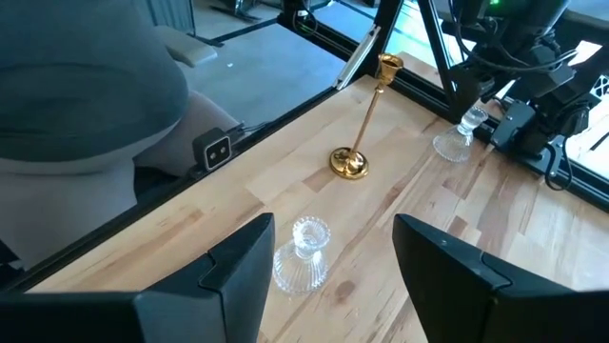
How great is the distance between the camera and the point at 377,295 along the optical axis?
1.250ft

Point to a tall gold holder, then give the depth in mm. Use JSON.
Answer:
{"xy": [362, 134], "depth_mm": 464}

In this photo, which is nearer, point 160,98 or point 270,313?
point 270,313

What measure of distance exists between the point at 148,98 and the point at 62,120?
139 millimetres

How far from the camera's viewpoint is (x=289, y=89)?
2.02 metres

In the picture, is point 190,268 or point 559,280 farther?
point 559,280

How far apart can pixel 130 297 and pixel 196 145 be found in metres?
0.41

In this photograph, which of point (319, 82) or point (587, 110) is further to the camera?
point (319, 82)

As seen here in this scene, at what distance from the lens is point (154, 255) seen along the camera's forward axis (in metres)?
0.37

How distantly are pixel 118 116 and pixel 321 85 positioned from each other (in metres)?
1.69

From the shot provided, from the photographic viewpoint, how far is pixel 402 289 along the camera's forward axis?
392 millimetres

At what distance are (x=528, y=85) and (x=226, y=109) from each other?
1.62m

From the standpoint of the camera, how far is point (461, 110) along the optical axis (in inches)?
20.01

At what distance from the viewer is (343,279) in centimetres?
38.8

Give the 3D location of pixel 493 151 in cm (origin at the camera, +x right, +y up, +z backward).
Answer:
(36.1, 3.8, -60.7)

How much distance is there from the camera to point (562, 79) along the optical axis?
0.40 metres

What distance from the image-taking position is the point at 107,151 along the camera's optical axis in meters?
0.54

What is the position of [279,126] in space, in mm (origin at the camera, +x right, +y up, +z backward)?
(-55, 80, -550)
